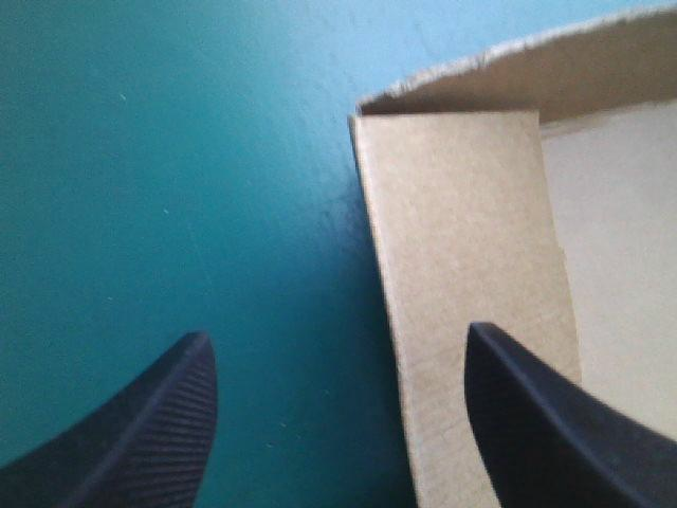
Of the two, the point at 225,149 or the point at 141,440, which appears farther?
the point at 225,149

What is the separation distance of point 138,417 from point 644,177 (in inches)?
10.54

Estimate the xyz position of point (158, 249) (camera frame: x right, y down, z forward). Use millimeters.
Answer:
(-97, 12, 290)

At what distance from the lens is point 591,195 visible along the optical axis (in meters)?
0.268

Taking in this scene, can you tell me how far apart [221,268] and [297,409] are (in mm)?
87

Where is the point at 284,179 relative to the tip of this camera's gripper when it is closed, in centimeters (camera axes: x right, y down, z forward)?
(-2.9, -5.8, 16.4)

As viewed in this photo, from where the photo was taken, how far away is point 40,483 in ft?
0.211

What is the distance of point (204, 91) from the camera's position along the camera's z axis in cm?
28.7

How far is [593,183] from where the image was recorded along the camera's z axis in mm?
268

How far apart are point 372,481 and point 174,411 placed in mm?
222

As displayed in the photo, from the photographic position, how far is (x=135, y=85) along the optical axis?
290 millimetres

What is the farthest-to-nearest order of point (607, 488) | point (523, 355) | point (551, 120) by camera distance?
point (551, 120) > point (523, 355) > point (607, 488)

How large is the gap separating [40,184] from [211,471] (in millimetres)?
185

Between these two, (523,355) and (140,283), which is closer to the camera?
(523,355)

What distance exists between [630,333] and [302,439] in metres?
0.179

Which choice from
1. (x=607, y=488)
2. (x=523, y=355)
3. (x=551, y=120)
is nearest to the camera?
(x=607, y=488)

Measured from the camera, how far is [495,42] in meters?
0.273

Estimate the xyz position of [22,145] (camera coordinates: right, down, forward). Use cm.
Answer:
(-17.4, -4.6, 29.5)

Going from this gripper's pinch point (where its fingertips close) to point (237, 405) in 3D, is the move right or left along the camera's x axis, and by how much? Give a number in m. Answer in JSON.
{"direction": "left", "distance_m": 0.055}

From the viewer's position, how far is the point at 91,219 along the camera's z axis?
293mm

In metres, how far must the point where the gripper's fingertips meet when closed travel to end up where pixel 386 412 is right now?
0.177

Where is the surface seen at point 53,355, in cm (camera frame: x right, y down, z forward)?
(-15.7, 7.1, 29.5)

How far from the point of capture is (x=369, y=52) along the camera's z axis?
279 millimetres

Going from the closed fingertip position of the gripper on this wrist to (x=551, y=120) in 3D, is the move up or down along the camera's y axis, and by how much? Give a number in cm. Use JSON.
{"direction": "up", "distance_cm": 8.6}

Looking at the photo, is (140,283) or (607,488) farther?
(140,283)

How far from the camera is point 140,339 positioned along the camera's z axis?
0.957 feet

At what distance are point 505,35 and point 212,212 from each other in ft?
0.593
